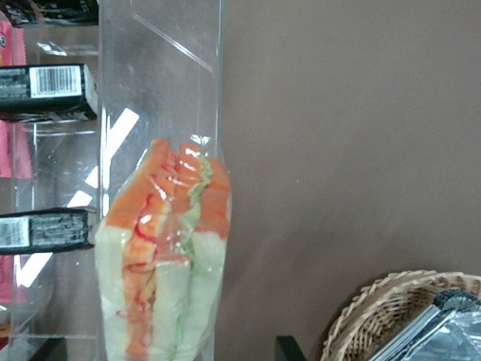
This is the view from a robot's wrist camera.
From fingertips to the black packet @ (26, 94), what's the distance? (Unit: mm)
182mm
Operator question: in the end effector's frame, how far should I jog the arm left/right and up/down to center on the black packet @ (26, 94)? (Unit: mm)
left: 101mm and up: 120mm
